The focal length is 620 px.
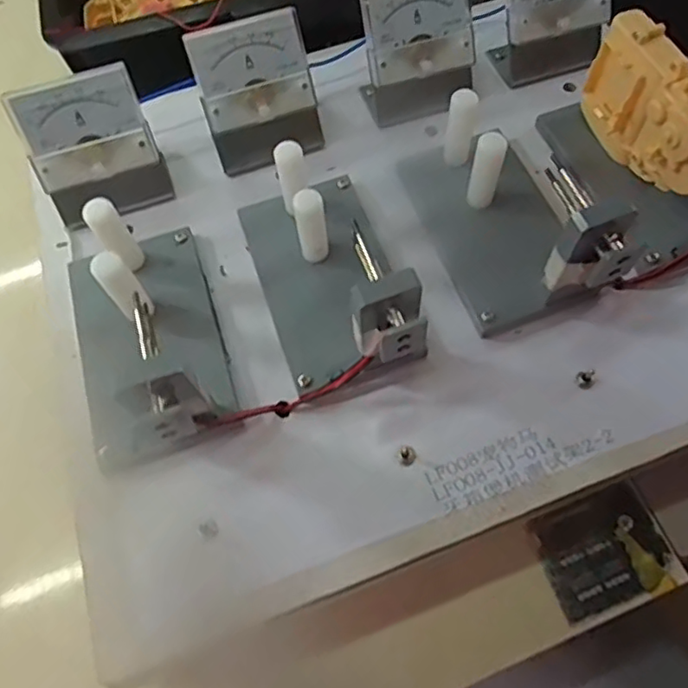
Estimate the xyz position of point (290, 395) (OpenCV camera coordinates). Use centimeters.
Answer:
(-2.7, 2.5, 32.2)

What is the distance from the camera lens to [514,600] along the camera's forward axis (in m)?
0.344

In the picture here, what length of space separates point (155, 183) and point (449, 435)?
22.5cm

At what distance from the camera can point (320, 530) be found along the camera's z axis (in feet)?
0.994

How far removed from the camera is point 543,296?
0.316 metres

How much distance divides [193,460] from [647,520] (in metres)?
0.247

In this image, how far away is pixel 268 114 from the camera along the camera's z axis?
1.141 feet

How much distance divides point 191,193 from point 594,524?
0.300m

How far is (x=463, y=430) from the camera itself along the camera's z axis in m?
0.310

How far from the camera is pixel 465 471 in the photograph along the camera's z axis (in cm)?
30.3

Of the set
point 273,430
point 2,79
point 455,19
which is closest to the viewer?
point 273,430

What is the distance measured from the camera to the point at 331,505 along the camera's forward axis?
0.305 metres

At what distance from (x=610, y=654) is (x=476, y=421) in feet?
0.851

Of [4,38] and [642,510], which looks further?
[4,38]

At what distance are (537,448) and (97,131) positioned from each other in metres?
0.283

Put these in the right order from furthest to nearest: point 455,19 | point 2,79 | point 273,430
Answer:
point 2,79 → point 455,19 → point 273,430

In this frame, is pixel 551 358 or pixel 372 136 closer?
pixel 551 358

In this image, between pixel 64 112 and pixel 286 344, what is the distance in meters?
0.173

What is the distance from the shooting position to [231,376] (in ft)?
1.070

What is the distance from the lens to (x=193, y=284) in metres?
0.344

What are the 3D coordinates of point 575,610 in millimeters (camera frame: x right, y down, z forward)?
(120, 136, 343)

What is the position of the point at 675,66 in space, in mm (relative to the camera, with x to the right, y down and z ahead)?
(162, -135, 286)

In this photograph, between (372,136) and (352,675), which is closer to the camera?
(352,675)
